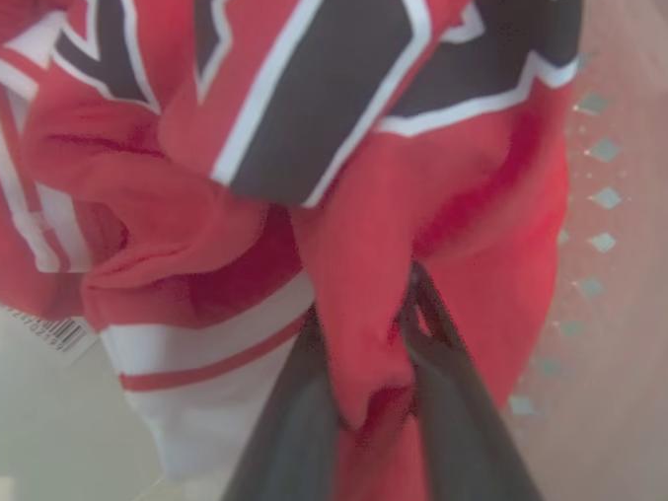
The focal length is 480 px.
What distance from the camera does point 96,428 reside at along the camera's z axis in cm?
20.7

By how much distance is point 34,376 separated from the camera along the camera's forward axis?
0.670 ft

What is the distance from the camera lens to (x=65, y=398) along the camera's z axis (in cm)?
20.6

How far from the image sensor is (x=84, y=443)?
206 mm
